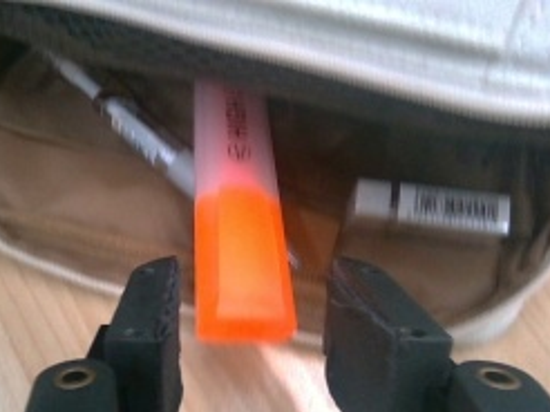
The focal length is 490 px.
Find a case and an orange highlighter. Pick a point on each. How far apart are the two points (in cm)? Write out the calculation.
Case: pixel (16, 157), depth ~ 17.8 cm
Orange highlighter: pixel (242, 225), depth ~ 11.8 cm
Offset across the image ~ 8.5 cm
Depth offset = 17.8 - 11.8 = 6.0 cm
Straight-line distance = sqrt(offset across the image**2 + depth offset**2) = sqrt(8.5**2 + 6.0**2) = 10.4 cm
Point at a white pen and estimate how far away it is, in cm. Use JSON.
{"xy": [124, 117], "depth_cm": 17.1}
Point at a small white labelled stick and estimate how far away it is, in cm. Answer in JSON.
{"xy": [434, 207], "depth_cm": 14.3}
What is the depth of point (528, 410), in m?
0.06
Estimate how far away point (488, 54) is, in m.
0.10
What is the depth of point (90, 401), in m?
0.06
